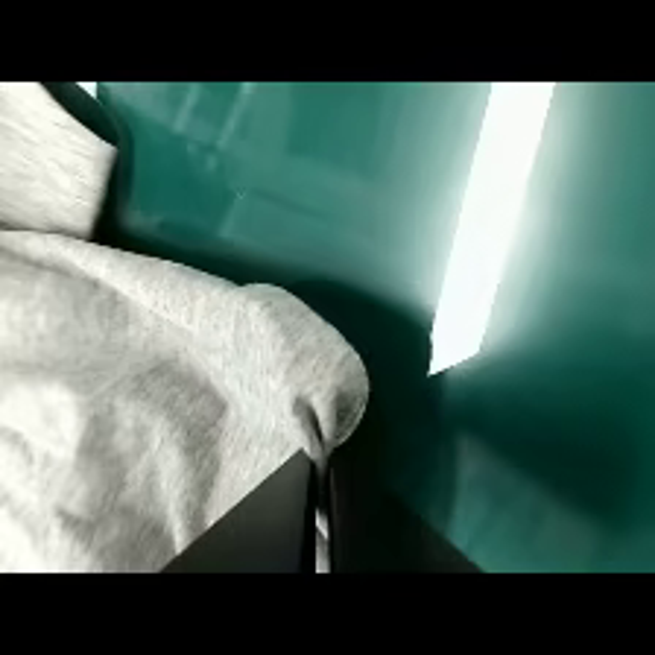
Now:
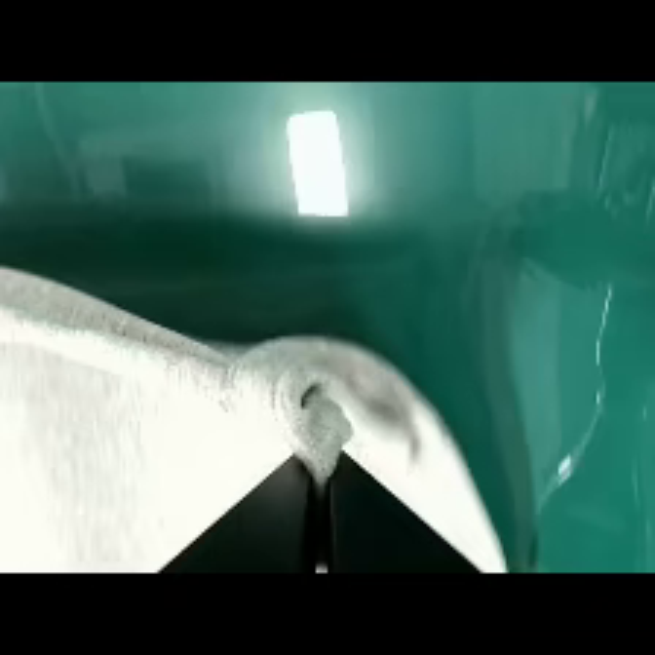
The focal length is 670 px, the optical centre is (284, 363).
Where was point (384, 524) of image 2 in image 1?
on the gripper
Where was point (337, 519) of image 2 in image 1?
on the gripper
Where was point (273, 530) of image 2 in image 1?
on the gripper
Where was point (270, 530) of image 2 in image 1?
on the gripper
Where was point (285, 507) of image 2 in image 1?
on the gripper
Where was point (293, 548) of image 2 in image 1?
on the gripper
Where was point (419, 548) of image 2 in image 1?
on the gripper
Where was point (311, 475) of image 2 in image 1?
on the gripper
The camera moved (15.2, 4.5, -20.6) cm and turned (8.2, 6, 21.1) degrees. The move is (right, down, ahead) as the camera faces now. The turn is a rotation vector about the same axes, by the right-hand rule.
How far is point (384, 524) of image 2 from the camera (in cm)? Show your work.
Same point in image 1: it moves with the camera, so can't triangulate
Depth by eye ≈ 11.9 cm
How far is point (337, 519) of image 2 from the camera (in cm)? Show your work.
Same point in image 1: it moves with the camera, so can't triangulate
Depth by eye ≈ 12.5 cm
